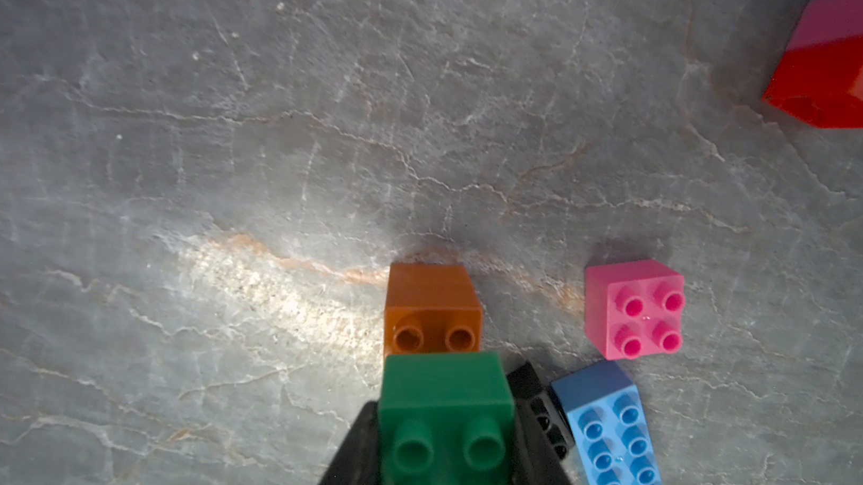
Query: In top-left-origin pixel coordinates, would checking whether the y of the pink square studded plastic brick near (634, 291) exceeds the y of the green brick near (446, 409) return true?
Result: no
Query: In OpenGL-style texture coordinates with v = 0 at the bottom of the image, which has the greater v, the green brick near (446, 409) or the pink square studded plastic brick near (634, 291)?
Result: the pink square studded plastic brick
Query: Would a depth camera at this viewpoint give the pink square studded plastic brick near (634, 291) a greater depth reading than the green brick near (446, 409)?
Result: yes
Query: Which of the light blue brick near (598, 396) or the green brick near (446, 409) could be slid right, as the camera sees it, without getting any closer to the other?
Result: the light blue brick
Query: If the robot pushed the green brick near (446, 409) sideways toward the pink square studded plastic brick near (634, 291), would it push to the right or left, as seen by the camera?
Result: right
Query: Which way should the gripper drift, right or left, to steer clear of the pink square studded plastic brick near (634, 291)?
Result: left
